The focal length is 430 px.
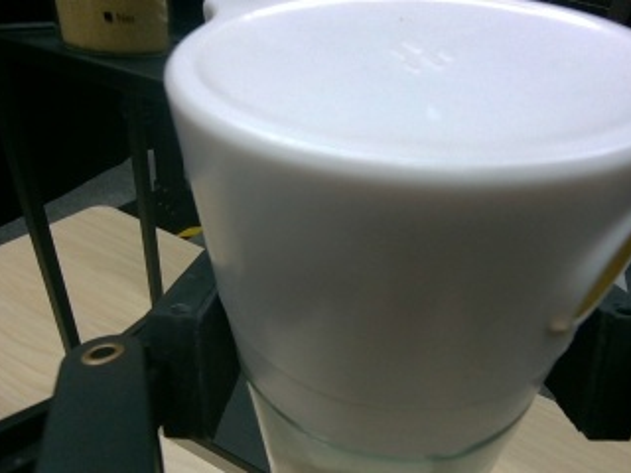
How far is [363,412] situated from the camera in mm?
65

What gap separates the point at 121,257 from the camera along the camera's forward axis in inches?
20.68

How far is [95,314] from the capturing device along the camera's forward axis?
1.451 feet

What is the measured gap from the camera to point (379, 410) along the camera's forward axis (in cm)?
6.4

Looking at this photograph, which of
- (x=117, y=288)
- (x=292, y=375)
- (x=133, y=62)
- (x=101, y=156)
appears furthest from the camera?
(x=101, y=156)

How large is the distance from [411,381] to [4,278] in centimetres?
55.1

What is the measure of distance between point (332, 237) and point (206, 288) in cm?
4.0

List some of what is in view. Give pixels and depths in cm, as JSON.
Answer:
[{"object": "white-lidded jar", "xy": [419, 198], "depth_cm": 4.1}]

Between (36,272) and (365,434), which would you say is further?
(36,272)

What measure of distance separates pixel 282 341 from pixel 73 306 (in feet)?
1.50

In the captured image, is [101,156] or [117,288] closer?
[117,288]

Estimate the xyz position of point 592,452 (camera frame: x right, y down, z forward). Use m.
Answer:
(0.234, 0.183, 0.345)

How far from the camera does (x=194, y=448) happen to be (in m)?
0.33

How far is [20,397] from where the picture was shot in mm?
362

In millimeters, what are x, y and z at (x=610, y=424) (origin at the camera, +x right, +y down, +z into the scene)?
(52, 33, 72)

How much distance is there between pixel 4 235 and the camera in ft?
4.36

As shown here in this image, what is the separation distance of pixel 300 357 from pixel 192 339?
0.02m

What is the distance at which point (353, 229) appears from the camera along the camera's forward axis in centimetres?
4.4
